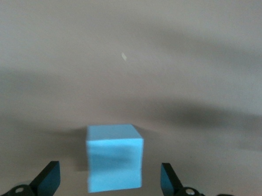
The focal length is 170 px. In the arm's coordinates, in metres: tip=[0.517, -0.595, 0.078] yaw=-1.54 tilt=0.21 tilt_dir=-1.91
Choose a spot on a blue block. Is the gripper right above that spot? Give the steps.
Blue block: pixel (114, 157)
Spot straight below the gripper: (108, 163)
Error right in the image ≈ 0.006 m
Error up in the image ≈ 0.007 m
Image right, in the arm's axes = (cos(yaw), sin(yaw)) = (cos(-1.54), sin(-1.54)) = (0.031, -1.000)
Image up, in the arm's axes = (-sin(yaw), cos(yaw)) = (1.000, 0.031)
Move = error right × image right + error up × image up = 0.006 × (0.031, -1.000) + 0.007 × (1.000, 0.031) = (0.007, -0.006) m
Target = tip + move = (0.517, -0.595) + (0.007, -0.006) = (0.524, -0.601) m
Length of the move = √(0.007² + (-0.006)²) = 0.009 m
Lined up (within 0.02 m)? 0.009 < 0.02, so yes
